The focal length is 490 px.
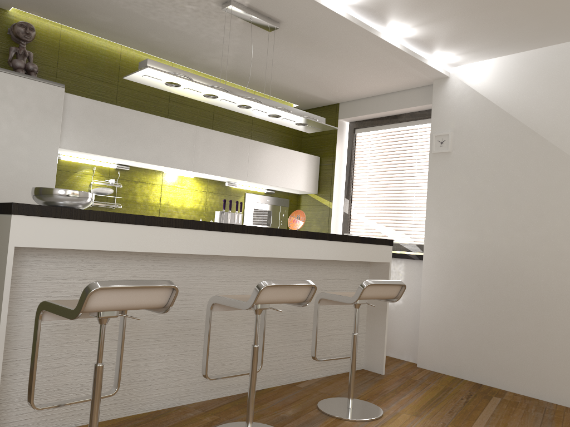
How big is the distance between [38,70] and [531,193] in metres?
3.93

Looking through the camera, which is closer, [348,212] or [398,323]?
[398,323]

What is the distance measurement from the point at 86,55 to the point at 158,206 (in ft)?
4.78

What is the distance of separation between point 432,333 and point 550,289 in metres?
1.09

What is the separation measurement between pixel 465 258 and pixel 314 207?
199cm

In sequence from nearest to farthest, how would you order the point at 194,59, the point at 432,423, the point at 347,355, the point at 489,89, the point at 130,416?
the point at 130,416 < the point at 432,423 < the point at 347,355 < the point at 489,89 < the point at 194,59

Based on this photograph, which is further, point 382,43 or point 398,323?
point 398,323

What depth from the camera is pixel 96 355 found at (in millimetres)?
2661

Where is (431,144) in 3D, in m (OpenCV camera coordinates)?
(1.37, -0.65, 4.60)

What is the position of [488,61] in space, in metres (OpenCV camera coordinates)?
(1.76, -1.32, 4.28)

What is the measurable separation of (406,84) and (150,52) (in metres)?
2.44

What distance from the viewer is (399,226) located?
5.13 m

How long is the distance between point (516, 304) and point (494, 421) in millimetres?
1086

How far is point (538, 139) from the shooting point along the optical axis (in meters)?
3.92

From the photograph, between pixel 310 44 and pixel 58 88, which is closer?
pixel 58 88

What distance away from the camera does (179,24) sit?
12.6 feet

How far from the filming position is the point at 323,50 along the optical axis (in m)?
4.14

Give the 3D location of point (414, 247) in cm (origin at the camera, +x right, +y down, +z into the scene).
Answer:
(129, 34, 493)

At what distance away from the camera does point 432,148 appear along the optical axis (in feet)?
15.0

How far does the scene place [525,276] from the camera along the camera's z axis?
389 cm

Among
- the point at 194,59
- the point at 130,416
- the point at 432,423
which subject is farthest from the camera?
the point at 194,59

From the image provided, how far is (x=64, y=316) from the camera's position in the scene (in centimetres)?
186

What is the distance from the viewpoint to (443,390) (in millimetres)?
3787
